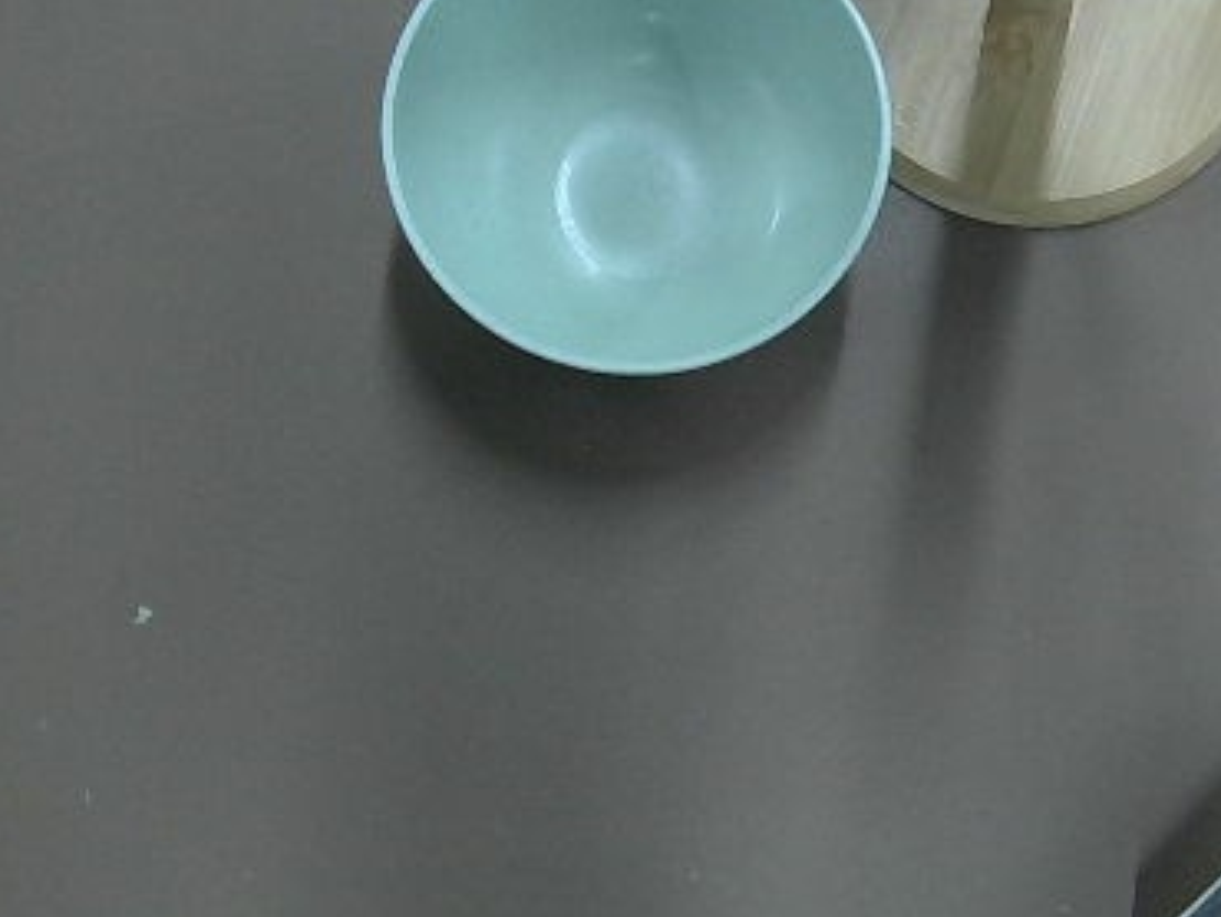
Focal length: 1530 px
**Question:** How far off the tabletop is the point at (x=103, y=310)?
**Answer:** around 0.0 cm

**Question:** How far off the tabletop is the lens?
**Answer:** around 44.2 cm

